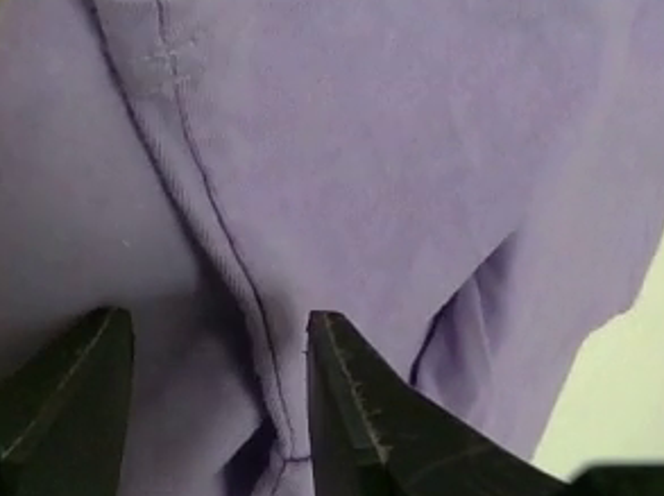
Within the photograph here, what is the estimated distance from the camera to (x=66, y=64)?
0.122 metres

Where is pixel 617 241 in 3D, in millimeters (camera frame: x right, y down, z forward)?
(81, -2, 264)

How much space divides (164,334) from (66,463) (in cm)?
5.6

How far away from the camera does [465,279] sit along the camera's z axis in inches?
8.42

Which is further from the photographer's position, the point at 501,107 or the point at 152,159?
the point at 501,107

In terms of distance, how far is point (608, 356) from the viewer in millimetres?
313

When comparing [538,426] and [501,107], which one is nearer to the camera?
[501,107]

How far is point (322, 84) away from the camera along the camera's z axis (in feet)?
0.515

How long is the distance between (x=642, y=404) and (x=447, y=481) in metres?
0.303

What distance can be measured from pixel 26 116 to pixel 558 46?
0.382ft

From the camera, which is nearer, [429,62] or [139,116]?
[139,116]

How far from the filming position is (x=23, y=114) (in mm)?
121

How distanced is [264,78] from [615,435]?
255 mm

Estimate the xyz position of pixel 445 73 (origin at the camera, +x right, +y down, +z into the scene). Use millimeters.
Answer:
(22, -34, 176)

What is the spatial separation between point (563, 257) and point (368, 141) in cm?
9.0

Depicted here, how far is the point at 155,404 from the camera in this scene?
16.1 cm

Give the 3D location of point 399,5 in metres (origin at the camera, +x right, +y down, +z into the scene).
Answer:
(0.012, -0.044, 0.160)

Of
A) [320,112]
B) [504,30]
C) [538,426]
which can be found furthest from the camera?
[538,426]

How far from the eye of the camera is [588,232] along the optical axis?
0.247 meters

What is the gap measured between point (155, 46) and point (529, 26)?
0.289ft

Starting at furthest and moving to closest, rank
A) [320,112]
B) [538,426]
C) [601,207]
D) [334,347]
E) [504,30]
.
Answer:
1. [538,426]
2. [601,207]
3. [504,30]
4. [320,112]
5. [334,347]

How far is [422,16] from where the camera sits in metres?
0.166

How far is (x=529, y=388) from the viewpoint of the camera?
26.1 cm
